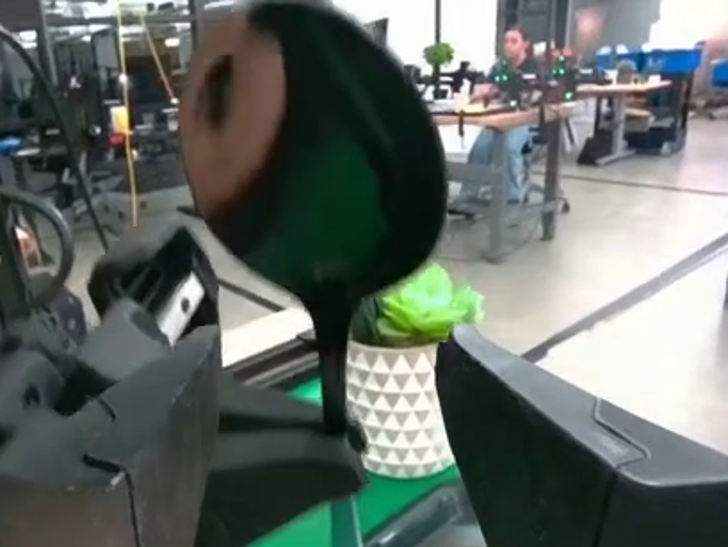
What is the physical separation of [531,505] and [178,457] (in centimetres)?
4.6

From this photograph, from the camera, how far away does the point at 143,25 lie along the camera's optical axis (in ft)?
12.756

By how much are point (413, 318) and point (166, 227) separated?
30.3cm

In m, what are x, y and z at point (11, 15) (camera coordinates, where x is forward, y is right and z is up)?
(3.133, -2.097, 1.542)

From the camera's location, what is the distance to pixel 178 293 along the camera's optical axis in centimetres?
19.7

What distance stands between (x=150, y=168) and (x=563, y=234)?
8.771ft

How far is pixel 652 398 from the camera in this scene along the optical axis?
207.8 centimetres

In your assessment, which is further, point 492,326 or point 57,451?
point 492,326

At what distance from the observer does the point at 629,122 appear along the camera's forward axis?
17.594 feet

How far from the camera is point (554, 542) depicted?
73 millimetres

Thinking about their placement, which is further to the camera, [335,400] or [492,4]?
[492,4]

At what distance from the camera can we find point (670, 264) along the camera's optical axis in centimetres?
324.1

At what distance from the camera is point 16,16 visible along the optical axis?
316.0cm

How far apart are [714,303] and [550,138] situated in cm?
130.2

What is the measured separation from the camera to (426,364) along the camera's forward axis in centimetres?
47.4

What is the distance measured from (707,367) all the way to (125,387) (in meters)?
2.552

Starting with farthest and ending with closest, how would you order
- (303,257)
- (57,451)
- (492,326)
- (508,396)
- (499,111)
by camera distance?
(499,111)
(492,326)
(303,257)
(508,396)
(57,451)

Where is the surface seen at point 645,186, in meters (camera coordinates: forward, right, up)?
(4.819, 2.187, 0.692)

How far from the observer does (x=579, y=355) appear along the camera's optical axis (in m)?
2.365

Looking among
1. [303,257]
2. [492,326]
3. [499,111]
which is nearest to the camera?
[303,257]

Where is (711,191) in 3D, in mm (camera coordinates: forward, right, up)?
(4574, 2534, 610)

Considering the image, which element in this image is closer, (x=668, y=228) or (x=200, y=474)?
(x=200, y=474)

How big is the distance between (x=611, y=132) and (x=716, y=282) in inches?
106.50
